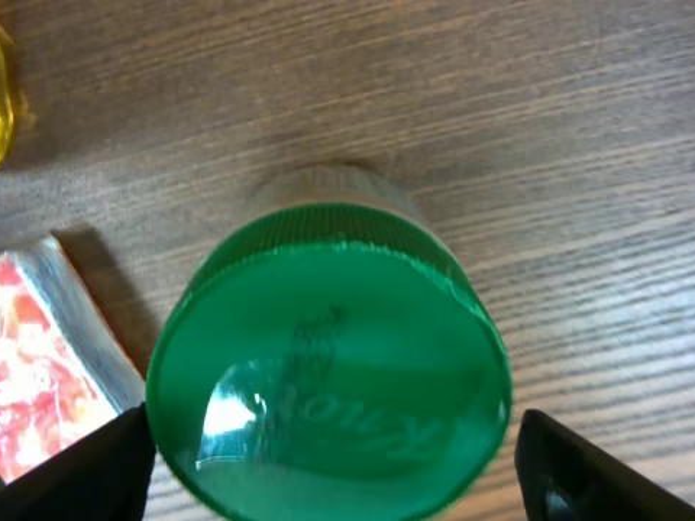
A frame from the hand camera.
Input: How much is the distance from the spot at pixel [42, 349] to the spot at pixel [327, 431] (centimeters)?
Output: About 10.6 centimeters.
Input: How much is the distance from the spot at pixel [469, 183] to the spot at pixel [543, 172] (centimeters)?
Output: About 2.4 centimeters.
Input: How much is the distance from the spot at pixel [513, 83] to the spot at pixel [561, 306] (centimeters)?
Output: About 8.0 centimeters.
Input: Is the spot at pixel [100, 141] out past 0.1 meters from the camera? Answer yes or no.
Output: Yes.
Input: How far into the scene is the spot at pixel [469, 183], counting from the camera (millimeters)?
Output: About 155 millimeters.
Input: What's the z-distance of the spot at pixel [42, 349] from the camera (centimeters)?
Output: About 14.2 centimeters.
